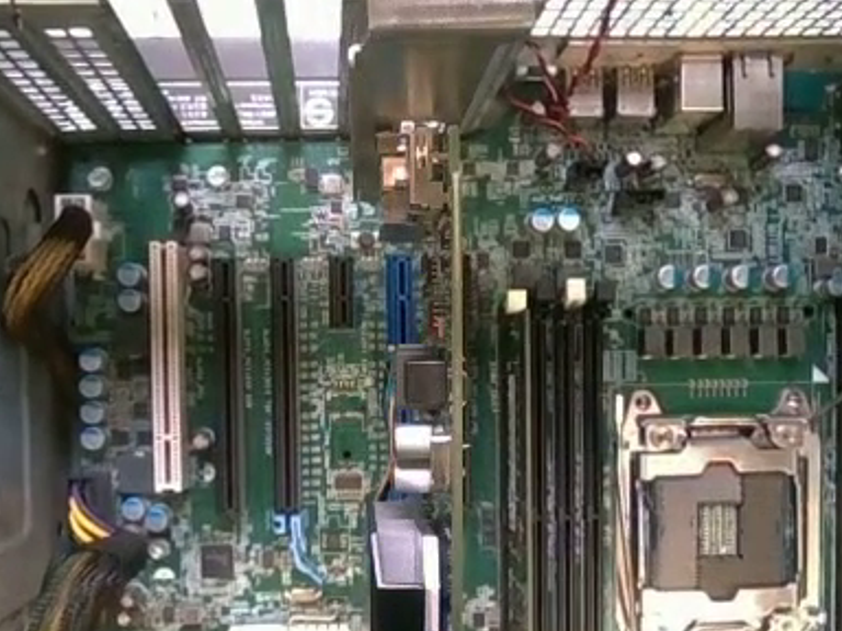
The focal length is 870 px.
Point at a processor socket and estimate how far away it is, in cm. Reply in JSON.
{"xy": [715, 491], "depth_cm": 31.2}
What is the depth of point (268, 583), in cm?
31.1
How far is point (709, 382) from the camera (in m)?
0.311
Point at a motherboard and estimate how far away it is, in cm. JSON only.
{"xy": [711, 544], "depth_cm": 31.3}
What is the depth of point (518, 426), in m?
0.308
